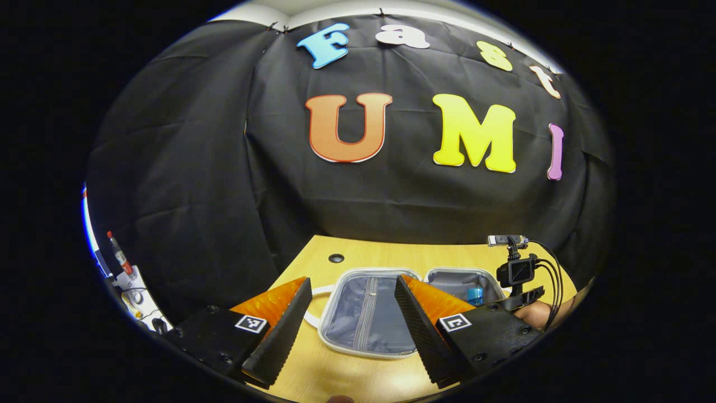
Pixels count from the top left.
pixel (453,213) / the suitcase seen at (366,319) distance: 18.9 inches.
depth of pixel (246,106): 19.6 inches.
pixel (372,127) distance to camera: 20.7 inches.
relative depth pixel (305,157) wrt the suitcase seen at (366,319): 12.3 inches.
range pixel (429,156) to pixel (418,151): 1.5 inches.
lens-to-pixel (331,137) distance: 22.0 inches.
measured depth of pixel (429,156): 20.4 inches.
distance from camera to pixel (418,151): 20.5 inches.
